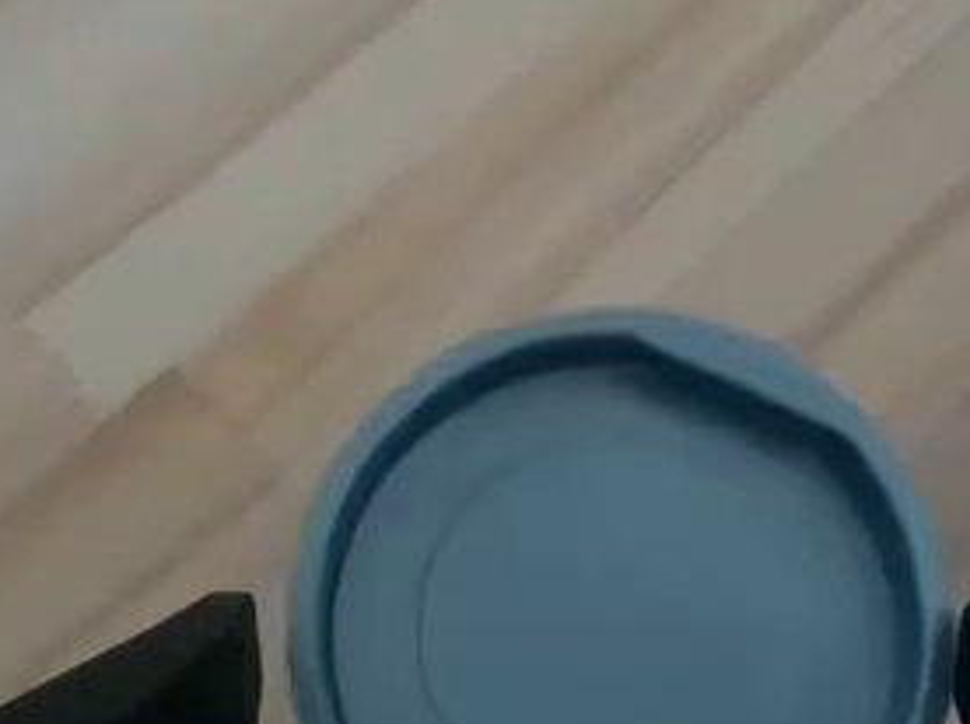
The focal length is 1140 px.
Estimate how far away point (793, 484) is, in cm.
11.5
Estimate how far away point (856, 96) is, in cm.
19.4
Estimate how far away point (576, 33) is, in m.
0.20
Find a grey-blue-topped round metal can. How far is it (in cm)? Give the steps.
Position in the image: (621, 631)
Endpoints: (296, 585), (951, 683)
Span in pixels = √((951 − 296)² + (683 − 585)²) = 662 px
Real span ≈ 6.4 cm
Depth = focal length × real span ÷ span in pixels = 1140 × 6.4 ÷ 662 = 11.0 cm
